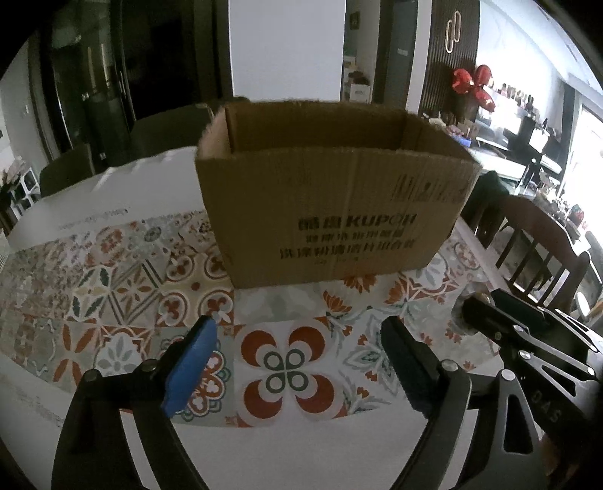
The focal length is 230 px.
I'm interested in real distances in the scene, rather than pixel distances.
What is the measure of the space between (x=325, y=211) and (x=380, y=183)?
46 mm

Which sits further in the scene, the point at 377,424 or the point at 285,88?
the point at 285,88

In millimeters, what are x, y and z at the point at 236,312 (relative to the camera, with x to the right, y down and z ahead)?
(-62, 56, 222)

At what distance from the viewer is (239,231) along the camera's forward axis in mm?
173

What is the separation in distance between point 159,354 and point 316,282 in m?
0.183

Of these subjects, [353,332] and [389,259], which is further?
[389,259]

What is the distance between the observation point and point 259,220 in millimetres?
167

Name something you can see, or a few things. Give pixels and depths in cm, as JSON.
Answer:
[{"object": "box", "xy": [332, 210], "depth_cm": 16.7}]

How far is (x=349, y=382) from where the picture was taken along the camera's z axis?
0.582 feet

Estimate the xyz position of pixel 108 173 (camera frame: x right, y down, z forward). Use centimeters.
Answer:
(-55.1, -23.9, 47.0)

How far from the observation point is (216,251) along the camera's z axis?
0.276 m

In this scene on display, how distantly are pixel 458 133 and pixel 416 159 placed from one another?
2.423m

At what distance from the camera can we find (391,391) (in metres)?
0.169

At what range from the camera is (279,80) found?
975 millimetres

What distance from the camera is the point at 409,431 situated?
14.2 centimetres

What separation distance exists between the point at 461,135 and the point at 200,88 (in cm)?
229.9

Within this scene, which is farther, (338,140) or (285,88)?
(285,88)

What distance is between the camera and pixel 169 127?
1.610ft
